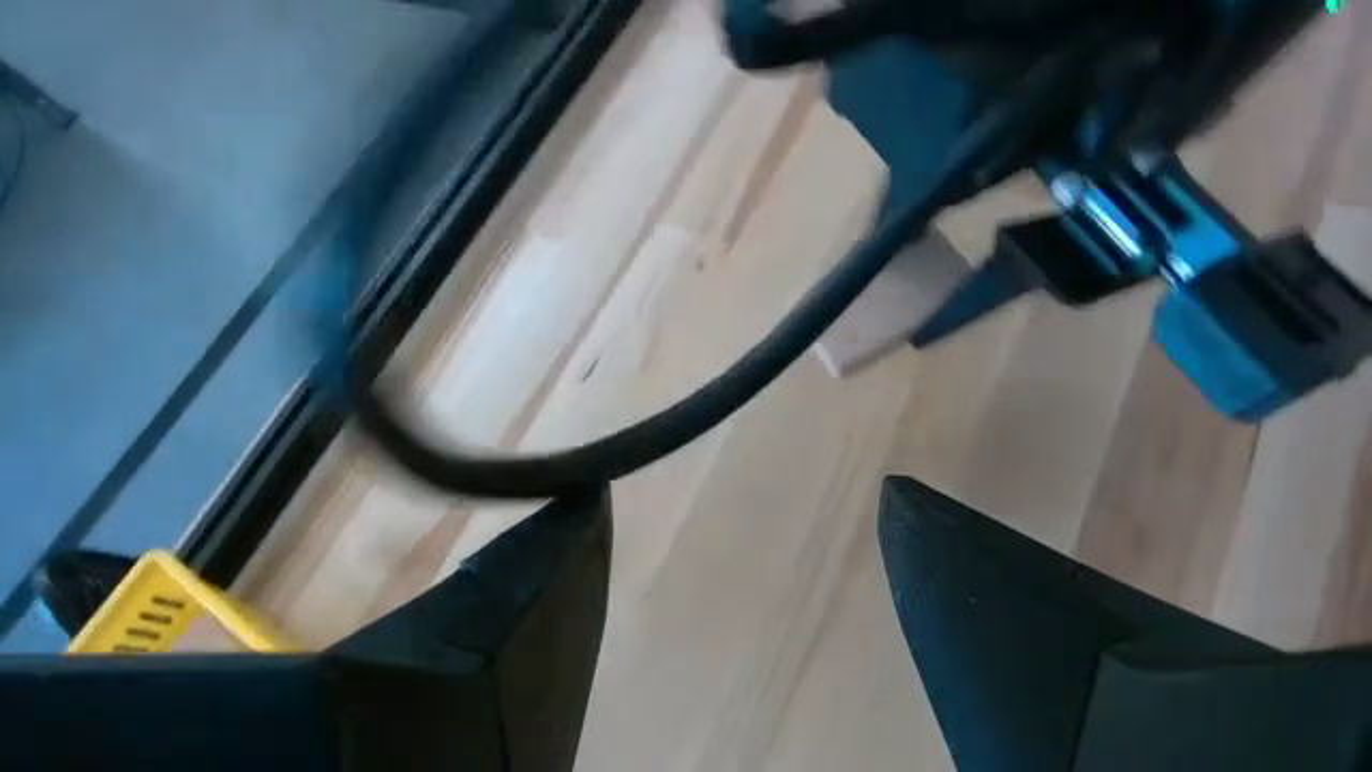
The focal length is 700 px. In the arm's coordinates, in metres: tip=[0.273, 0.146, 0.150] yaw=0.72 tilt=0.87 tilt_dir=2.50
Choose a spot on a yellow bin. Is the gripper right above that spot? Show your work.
Yellow bin: pixel (163, 614)
Going straight down, the gripper lands at: (830, 652)
Gap right in the image ≈ -0.255 m
Gap up in the image ≈ 0.017 m
Image right, in the arm's axes = (cos(yaw), sin(yaw)) = (cos(0.72), sin(0.72)) = (0.752, 0.659)
Image up, in the arm's axes = (-sin(yaw), cos(yaw)) = (-0.659, 0.752)
Move = gap right × image right + gap up × image up = -0.255 × (0.752, 0.659) + 0.017 × (-0.659, 0.752) = (-0.203, -0.155) m
Target = tip + move = (0.273, 0.146) + (-0.203, -0.155) = (0.070, -0.009) m
Distance to move = √((-0.203)² + (-0.155)²) = 0.255 m
Lined up (within 0.02 m)? 0.255 ≥ 0.02, so no
